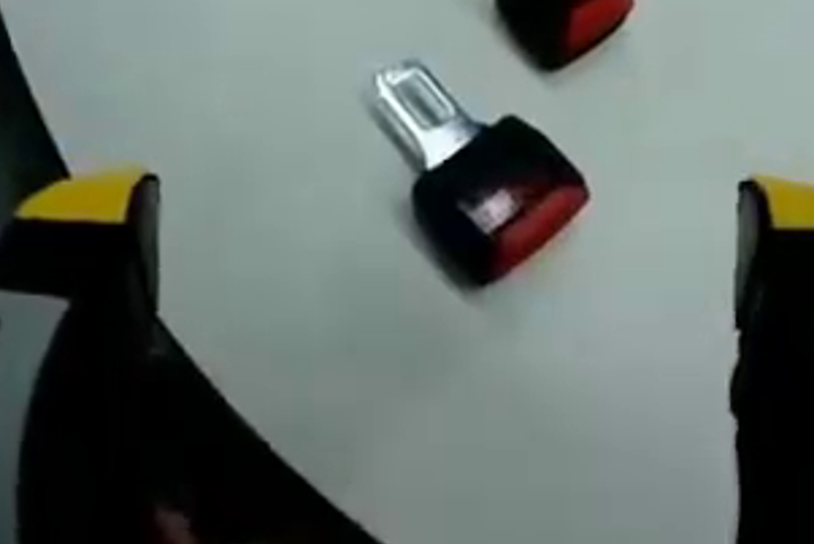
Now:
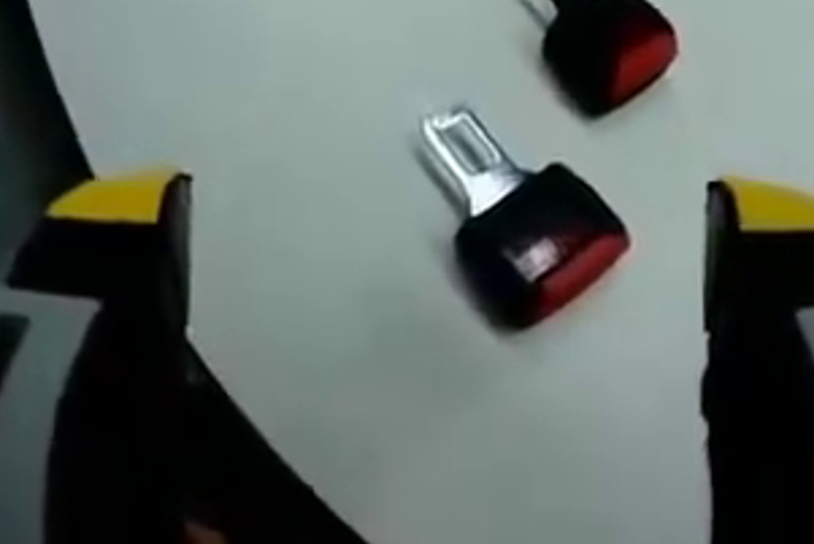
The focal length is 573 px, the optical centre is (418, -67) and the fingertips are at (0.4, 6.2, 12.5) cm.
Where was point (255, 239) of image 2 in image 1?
[216, 205]
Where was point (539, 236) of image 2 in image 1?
[495, 189]
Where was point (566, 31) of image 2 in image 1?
out of view
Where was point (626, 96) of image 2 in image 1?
[581, 48]
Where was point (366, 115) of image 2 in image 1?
[321, 76]
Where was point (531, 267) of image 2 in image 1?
[487, 220]
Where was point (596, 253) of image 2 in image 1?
[554, 204]
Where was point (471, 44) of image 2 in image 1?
[423, 1]
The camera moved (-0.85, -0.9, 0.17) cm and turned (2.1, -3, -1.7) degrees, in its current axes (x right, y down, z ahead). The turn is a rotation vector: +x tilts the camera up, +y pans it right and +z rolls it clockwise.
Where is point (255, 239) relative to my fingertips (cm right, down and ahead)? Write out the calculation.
In image 1: (216, 205)
Lens distortion: too large to triangulate
Depth ≈ 18.3 cm
Right of the camera ≈ -6.0 cm
Down from the camera ≈ 11.3 cm
Offset = (right, down, depth) − fingertips = (-6.0, 11.3, 18.3) − (0.4, 6.2, 12.5) = (-6.4, 5.1, 5.8) cm
Would closing now pinch that exact spot? no
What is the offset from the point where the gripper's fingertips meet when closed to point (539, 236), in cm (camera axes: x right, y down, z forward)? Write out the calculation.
In image 1: (495, 189)
Lens distortion: too large to triangulate
Depth ≈ 17.0 cm
Right of the camera ≈ 4.1 cm
Down from the camera ≈ 10.2 cm
Offset = (right, down, depth) − fingertips = (4.1, 10.2, 17.0) − (0.4, 6.2, 12.5) = (3.7, 4.0, 4.5) cm
Would closing now pinch that exact spot? no
